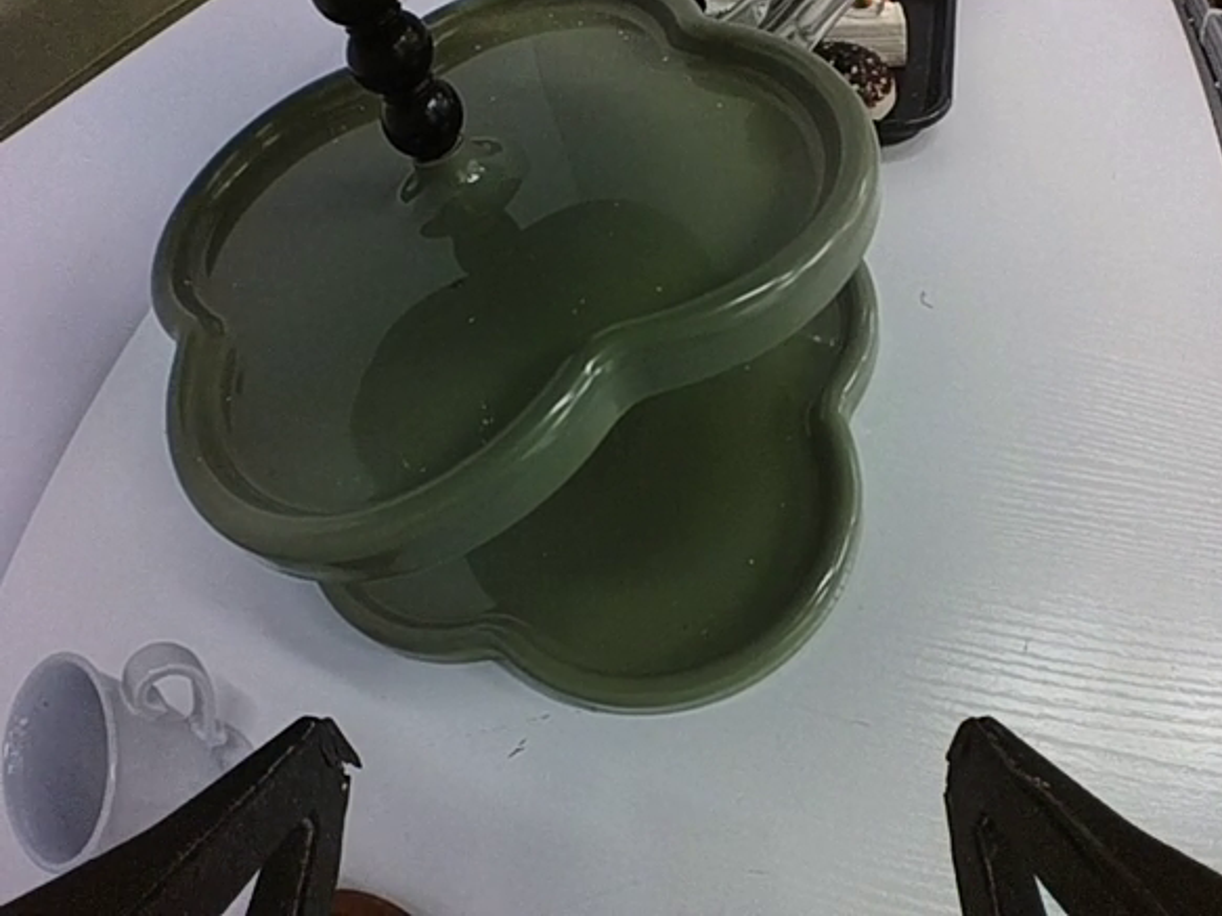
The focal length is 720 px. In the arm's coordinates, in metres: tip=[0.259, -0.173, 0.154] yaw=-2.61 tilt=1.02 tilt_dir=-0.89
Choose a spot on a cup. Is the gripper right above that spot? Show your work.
Cup: pixel (110, 768)
Where the gripper would land: (760, 787)
Offset right in the picture ≈ -0.203 m
Offset up in the picture ≈ -0.018 m (measured parallel to the ground, though from here the point appears above the landing spot)
Picture right, in the arm's axes = (cos(yaw), sin(yaw)) = (cos(-2.61), sin(-2.61)) = (-0.862, -0.507)
Picture up, in the arm's axes = (-sin(yaw), cos(yaw)) = (0.507, -0.862)
Move = offset right * picture right + offset up * picture up = -0.203 * (-0.862, -0.507) + (-0.018) * (0.507, -0.862) = (0.166, 0.118) m
New position = tip + move = (0.259, -0.173) + (0.166, 0.118) = (0.425, -0.055) m
Distance to move = sqrt(0.166^2 + 0.118^2) = 0.204 m
Lined up (within 0.02 m)? 0.204 >= 0.02, so no
